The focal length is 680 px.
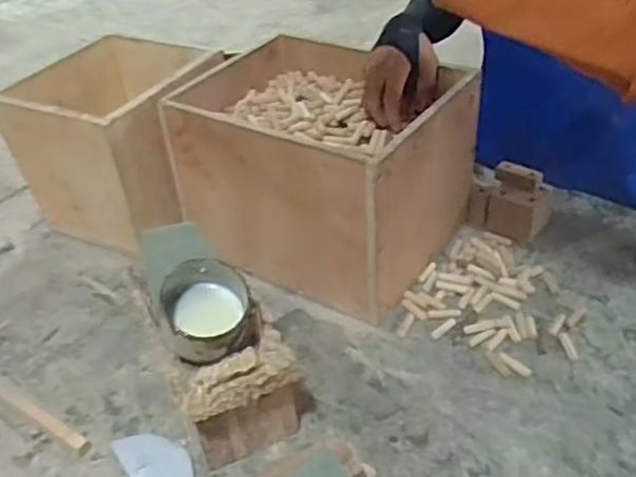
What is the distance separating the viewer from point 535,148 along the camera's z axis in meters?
1.083

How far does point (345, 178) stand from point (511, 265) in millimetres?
312

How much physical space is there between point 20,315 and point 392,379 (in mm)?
518

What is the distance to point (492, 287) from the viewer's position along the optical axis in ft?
2.941

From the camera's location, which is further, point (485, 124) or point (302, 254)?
point (485, 124)

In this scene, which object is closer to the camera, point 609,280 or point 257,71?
point 609,280

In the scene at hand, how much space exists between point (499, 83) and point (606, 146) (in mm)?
186

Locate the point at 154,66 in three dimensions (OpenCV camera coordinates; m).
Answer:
(-0.265, -0.278, 1.098)

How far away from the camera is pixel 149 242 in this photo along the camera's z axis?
68.4cm

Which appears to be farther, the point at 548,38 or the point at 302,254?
the point at 302,254

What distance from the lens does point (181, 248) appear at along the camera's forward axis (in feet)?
2.242

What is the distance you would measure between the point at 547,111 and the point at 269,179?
1.583ft

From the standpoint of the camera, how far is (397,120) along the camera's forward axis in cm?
89.5

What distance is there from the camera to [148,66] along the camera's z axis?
110.4cm

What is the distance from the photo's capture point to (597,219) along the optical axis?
1015mm

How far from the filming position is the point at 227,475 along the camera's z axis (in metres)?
0.706

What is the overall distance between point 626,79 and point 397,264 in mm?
375

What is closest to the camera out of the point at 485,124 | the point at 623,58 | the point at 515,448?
the point at 623,58

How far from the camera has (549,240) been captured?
0.980 metres

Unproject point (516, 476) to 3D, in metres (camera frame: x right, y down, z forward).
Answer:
(0.196, 0.235, 0.680)

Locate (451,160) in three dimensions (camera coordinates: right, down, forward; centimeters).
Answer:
(17.4, -10.2, 89.5)

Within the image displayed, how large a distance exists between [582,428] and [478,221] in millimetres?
373

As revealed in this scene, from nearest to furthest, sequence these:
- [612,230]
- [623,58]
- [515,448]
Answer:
[623,58]
[515,448]
[612,230]
